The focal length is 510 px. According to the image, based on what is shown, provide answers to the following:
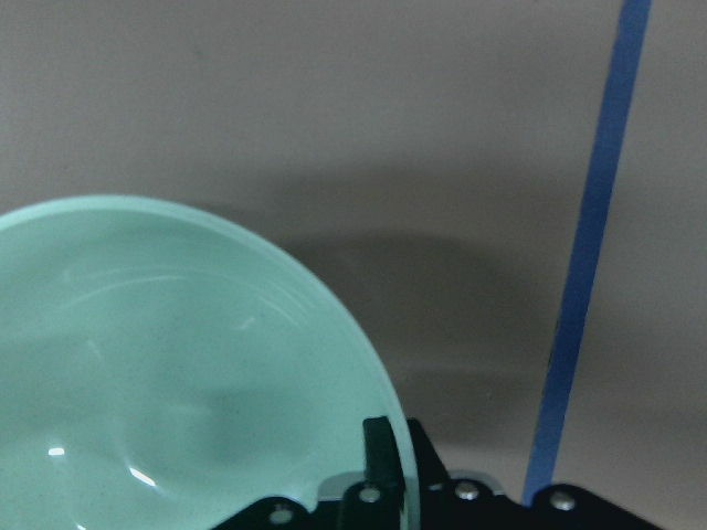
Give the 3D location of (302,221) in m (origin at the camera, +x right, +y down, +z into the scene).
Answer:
(-0.020, -0.015, 0.183)

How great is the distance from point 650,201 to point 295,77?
0.131 meters

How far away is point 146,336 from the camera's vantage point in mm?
180

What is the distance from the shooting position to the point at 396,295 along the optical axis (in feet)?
0.609

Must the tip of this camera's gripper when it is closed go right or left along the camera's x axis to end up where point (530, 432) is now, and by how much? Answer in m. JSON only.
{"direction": "right", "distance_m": 0.052}

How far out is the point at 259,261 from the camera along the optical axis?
0.174 metres

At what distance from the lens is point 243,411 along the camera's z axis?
0.185m

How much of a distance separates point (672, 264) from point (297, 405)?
0.142 meters

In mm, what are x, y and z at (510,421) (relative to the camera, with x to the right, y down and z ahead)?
(57, 58, 190)

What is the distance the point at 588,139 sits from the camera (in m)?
0.177

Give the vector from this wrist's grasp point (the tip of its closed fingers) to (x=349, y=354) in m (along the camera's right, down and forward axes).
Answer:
(-0.015, -0.027, 0.015)

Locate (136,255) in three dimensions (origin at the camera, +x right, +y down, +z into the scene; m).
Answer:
(-0.073, -0.003, 0.169)

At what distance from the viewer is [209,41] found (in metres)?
0.177

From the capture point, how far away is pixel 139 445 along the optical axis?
7.29 inches

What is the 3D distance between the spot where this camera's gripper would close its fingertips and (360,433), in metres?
0.015

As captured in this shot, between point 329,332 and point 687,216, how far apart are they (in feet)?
0.431

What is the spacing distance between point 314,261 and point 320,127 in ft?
0.155

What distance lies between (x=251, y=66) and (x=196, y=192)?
1.90 inches

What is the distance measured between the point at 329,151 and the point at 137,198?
6.5cm

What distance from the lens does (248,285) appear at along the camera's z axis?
0.177m

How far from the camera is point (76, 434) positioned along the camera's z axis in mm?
180

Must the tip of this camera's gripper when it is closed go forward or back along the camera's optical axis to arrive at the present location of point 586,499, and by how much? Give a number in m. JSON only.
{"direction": "back", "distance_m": 0.053}
